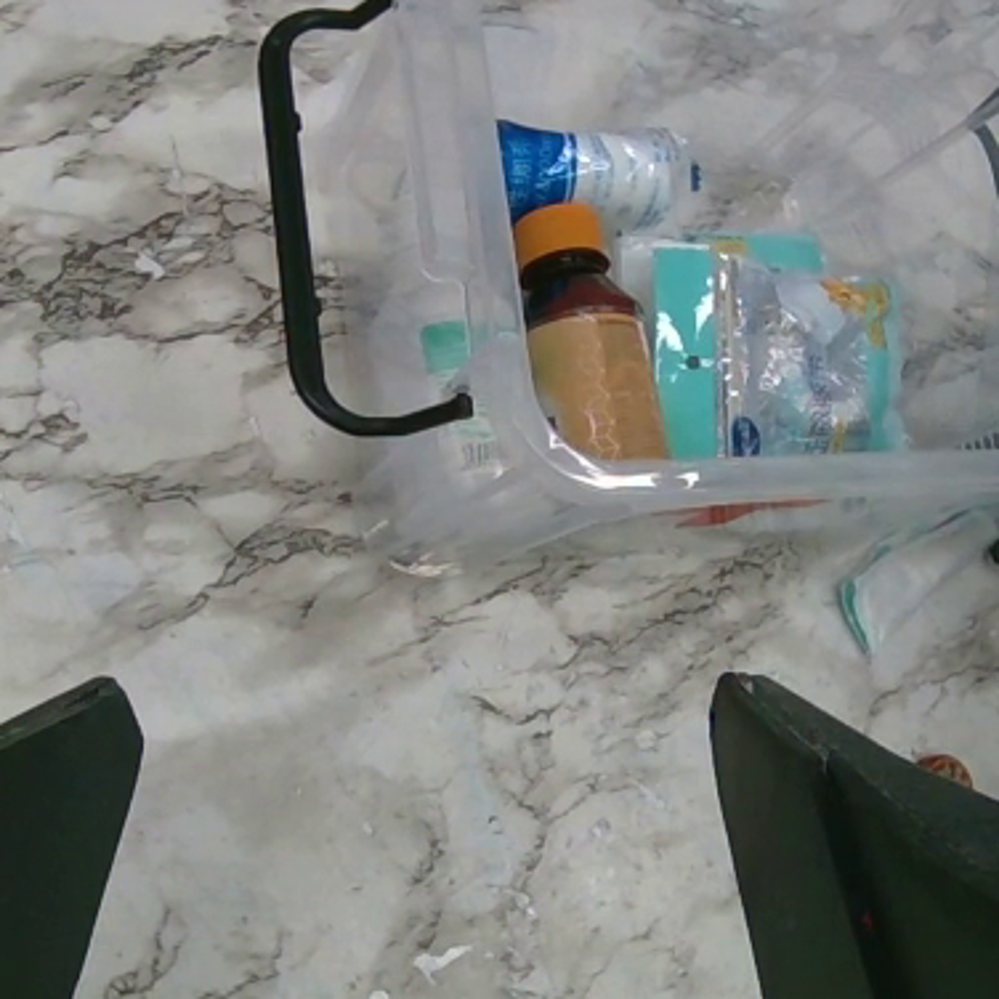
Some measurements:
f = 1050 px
Suppose this photo were printed on window glass so it reads correctly from indoors. Seen from indoors, is the black handle at (x=282, y=123) to the left or right of the blue-white tube at (x=631, y=176)?

left

If a laser pointer's dot moved from the blue-white tube at (x=631, y=176) to the black handle at (x=282, y=123) on a screen displaying this picture, would it travel left or right?

left

